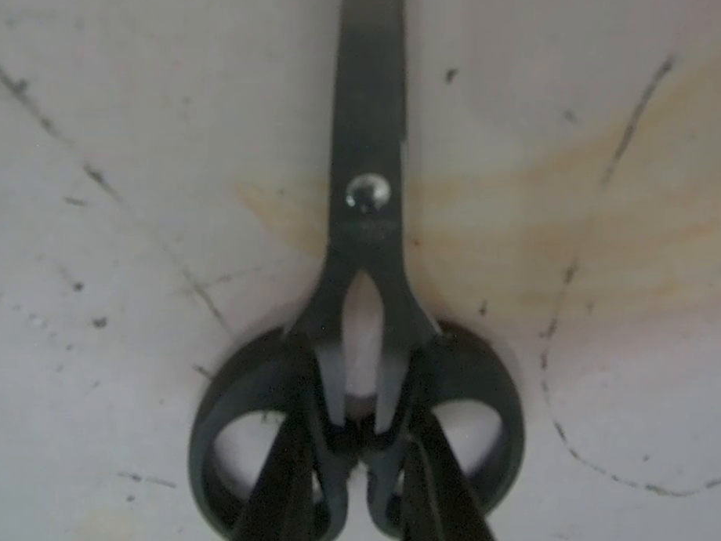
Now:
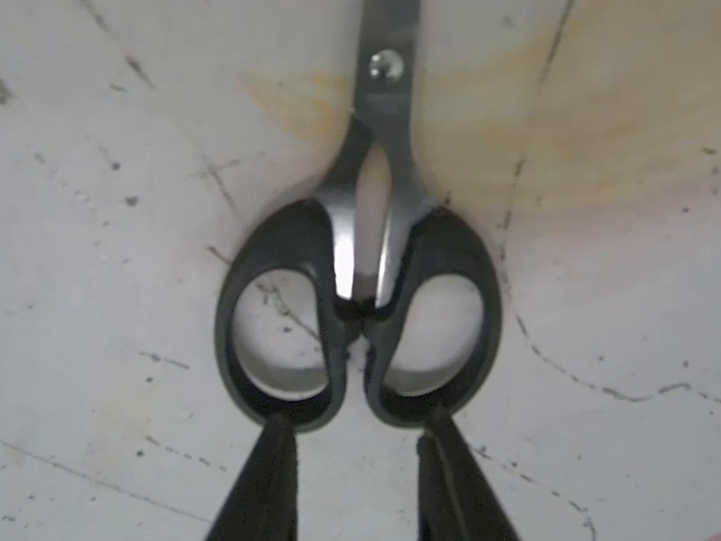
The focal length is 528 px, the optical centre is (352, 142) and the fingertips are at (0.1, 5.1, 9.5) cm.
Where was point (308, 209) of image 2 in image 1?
[286, 346]
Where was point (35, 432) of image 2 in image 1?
out of view
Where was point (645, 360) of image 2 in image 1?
[694, 457]
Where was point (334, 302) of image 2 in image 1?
[325, 433]
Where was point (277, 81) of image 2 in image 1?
[277, 188]
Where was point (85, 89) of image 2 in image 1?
[33, 203]
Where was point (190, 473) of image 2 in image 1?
out of view
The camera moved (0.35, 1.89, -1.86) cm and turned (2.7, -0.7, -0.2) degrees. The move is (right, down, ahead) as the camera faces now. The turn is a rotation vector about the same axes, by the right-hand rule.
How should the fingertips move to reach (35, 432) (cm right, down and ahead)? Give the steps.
Same point in image 1: out of view, so can't triangulate
Estimated depth ≈ 12.1 cm
Right of the camera ≈ -7.3 cm
Down from the camera ≈ 6.2 cm
Offset = (right, down, depth) - fingertips = (-7.3, 6.2, 12.1) - (0.1, 5.1, 9.5) = (-7.4, 1.1, 2.6) cm
Between the fingers? no
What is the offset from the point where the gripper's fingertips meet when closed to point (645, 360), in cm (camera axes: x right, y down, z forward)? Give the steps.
Same point in image 1: (694, 457)
Lens distortion: small
With the camera's turn undone = (694, 457) rotated by (-2.7, 0.7, 0.2) degrees = (713, 496)
Parallax in y = 496 - 360 = 136 px
Pixels from centre = 496 - 142 = 354 px
Depth = (focal length · move down - pixels from centre · move ahead) / parallax = (528 · 1.89 - 354 · (-1.86)) / 136 = (997.92 - (-658.44)) / 136 = 1656.36 / 136 = 12.2 cm
Right of the camera ≈ 6.8 cm
Down from the camera ≈ 4.7 cm
Offset = (right, down, depth) - fingertips = (6.8, 4.7, 12.2) - (0.1, 5.1, 9.5) = (6.7, -0.4, 2.7) cm
Between the fingers? no
